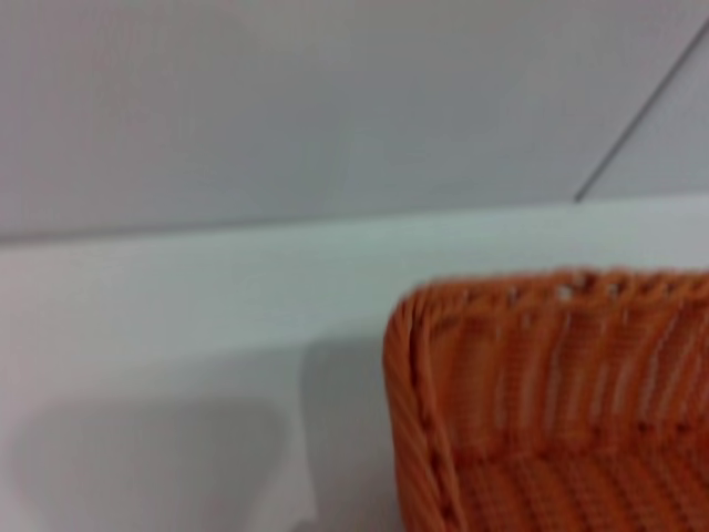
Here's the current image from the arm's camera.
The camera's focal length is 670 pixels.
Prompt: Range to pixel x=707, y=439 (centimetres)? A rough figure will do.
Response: roughly 35 cm

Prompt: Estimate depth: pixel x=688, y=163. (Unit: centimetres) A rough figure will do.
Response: roughly 42 cm

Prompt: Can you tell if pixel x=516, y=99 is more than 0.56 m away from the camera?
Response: no

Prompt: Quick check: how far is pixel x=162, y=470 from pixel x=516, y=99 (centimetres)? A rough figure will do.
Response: roughly 24 cm

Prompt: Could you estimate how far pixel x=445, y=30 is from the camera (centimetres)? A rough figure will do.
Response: roughly 29 cm

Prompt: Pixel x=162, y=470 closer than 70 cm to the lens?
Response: yes

